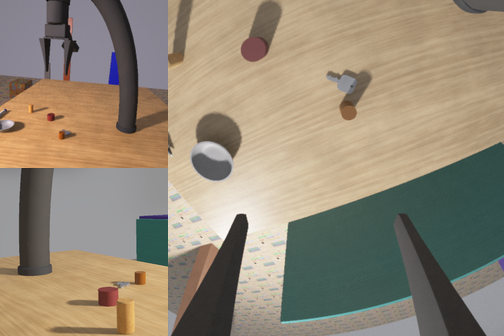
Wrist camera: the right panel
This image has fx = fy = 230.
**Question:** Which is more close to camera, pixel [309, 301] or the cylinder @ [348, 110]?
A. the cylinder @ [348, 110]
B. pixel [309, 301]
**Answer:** A

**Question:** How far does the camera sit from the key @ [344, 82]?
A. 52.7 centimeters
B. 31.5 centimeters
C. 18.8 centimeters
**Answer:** B

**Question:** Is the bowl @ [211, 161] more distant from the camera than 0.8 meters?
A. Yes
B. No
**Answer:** B

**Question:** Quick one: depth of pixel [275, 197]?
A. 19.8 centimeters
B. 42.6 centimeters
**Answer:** B

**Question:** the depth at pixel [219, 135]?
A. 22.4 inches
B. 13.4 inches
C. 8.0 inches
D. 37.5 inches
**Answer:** B

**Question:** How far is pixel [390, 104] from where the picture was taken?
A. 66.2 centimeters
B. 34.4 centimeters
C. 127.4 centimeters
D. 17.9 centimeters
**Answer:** B

